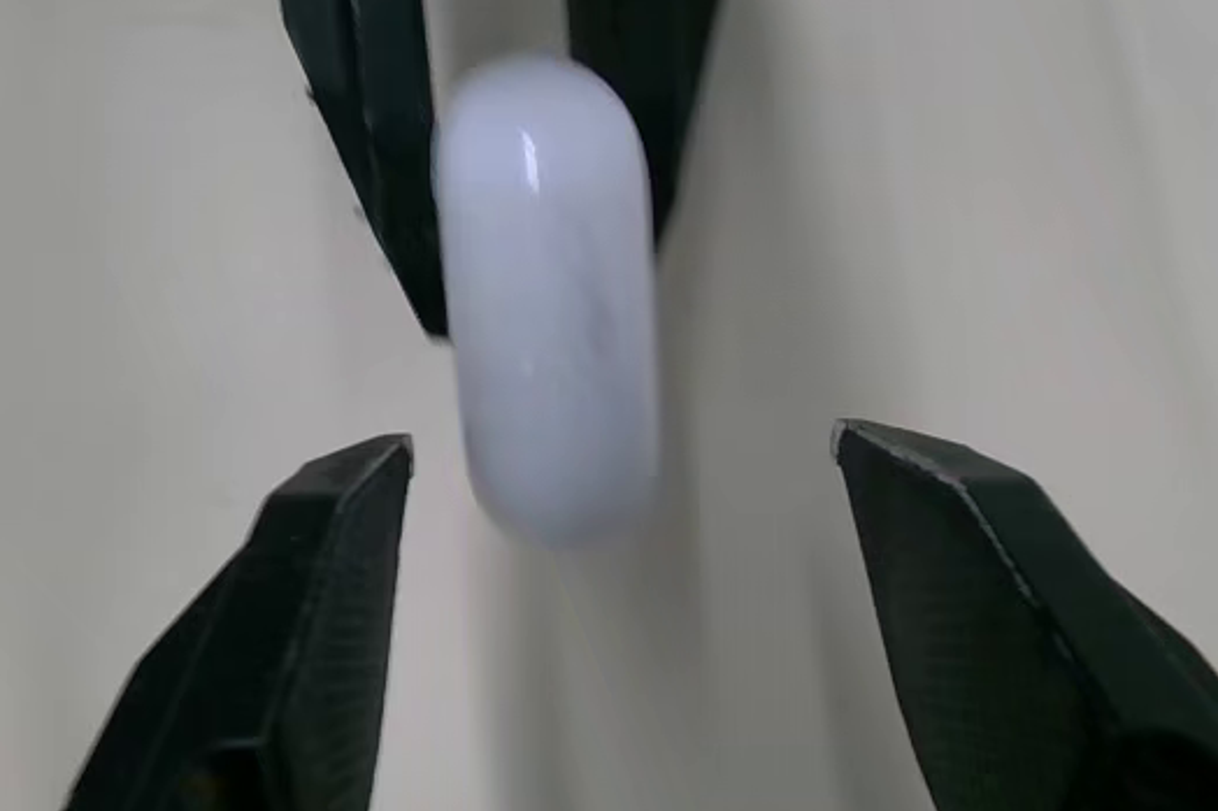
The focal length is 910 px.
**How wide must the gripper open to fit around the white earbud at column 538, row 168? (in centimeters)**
I'd estimate 2.0 cm.

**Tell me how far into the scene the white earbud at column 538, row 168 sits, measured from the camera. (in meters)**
Roughly 0.081 m from the viewpoint.

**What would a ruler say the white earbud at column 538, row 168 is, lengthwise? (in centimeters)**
My estimate is 4.7 cm.

